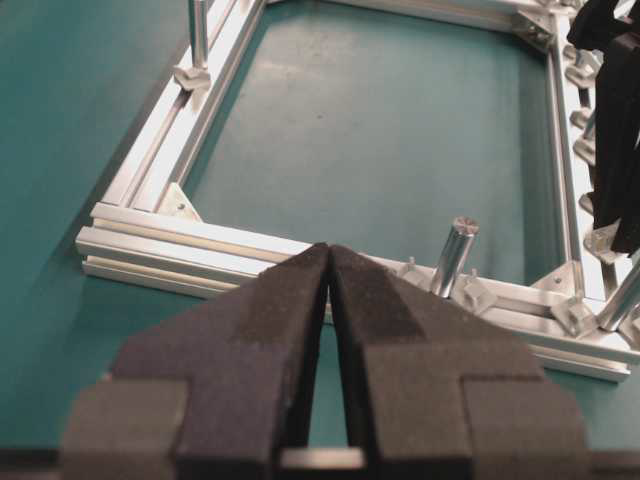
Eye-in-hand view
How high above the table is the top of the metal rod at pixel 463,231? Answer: 0.077 metres
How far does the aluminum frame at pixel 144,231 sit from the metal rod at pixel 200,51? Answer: 0.148 metres
